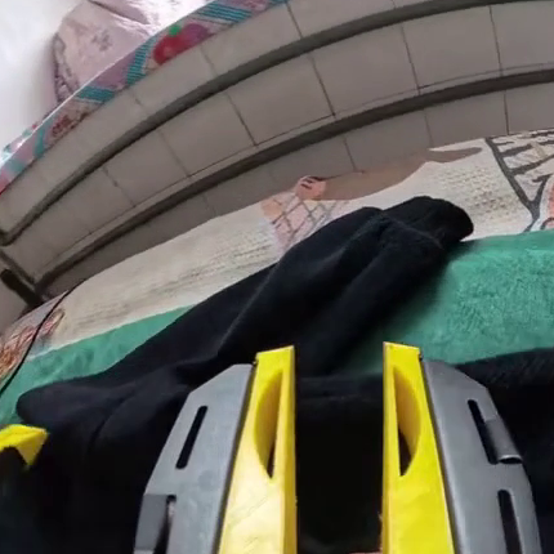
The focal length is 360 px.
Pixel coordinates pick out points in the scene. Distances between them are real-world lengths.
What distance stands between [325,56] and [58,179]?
39.69 inches

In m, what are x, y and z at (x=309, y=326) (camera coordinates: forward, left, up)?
(0.330, -0.030, -0.045)

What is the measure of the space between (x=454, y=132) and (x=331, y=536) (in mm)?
1123

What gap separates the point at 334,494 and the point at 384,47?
105.0 cm

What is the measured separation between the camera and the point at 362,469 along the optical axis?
8.14 inches

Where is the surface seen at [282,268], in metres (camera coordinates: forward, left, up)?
(0.386, -0.006, 0.009)

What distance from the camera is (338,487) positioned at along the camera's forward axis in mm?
208

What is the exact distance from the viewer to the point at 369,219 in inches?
15.93

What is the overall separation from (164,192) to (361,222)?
3.381ft

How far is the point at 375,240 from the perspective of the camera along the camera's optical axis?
36.5 cm

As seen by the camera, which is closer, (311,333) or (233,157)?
(311,333)

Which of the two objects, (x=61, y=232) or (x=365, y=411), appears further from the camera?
(x=61, y=232)

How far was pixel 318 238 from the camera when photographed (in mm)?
415

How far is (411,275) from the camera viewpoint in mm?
334

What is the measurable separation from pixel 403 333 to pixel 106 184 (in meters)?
1.28

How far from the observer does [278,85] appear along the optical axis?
3.274 feet

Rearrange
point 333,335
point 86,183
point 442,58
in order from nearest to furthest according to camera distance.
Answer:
point 333,335 → point 442,58 → point 86,183

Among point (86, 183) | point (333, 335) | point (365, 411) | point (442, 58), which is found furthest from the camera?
point (86, 183)

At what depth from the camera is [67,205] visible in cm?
133.2

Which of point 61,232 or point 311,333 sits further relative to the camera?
point 61,232

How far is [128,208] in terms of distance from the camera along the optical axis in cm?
133.2

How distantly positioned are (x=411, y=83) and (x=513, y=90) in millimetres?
302

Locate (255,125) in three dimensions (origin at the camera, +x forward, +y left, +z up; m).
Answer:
(1.091, 0.075, 0.462)
